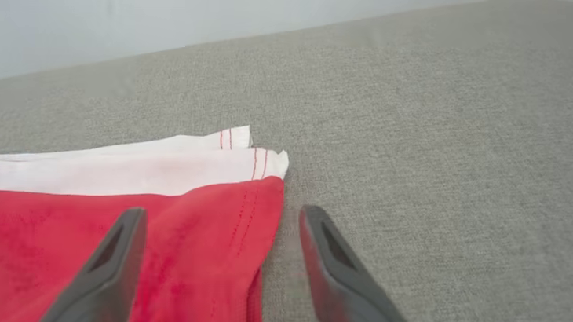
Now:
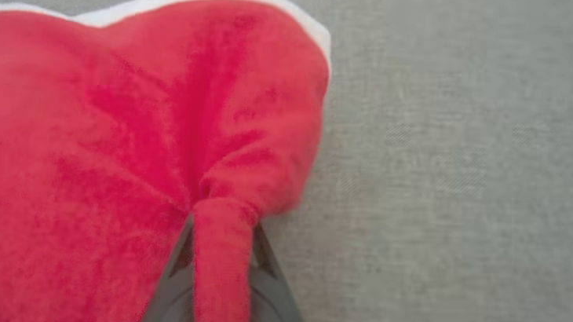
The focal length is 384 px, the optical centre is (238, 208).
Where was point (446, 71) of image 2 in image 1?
[246, 122]
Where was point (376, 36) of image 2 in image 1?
[210, 106]
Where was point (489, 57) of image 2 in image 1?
[275, 109]
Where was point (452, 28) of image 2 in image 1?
[258, 95]
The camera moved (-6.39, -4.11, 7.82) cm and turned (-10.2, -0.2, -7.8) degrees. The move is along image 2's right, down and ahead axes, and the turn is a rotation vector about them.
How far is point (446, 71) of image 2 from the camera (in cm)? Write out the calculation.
Match in image 1: (246, 122)
Lens distortion: small
With the camera's turn undone = (246, 122) rotated by (10.2, 0.2, 7.8) degrees = (265, 49)
Disparity in x = 265 - 446 = -181 px
Pixels from centre = 265 - 238 = 27 px
Depth = (focal length × move right - pixels from centre × move ahead) / disparity = (384 × (-6.39) - 27 × 7.82) / (-181) = (-2453.76 - 211.14) / (-181) = -2664.9 / (-181) = 14.7 cm
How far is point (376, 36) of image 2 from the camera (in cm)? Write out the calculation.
Match in image 1: (210, 106)
Lens distortion: small
With the camera's turn undone = (210, 106) rotated by (10.2, 0.2, 7.8) degrees = (229, 25)
Disparity in x = 229 - 376 = -147 px
Pixels from centre = 229 - 238 = -9 px
Depth = (focal length × move right - pixels from centre × move ahead) / disparity = (384 × (-6.39) - (-9) × 7.82) / (-147) = (-2453.76 - (-70.38)) / (-147) = -2383.38 / (-147) = 16.2 cm
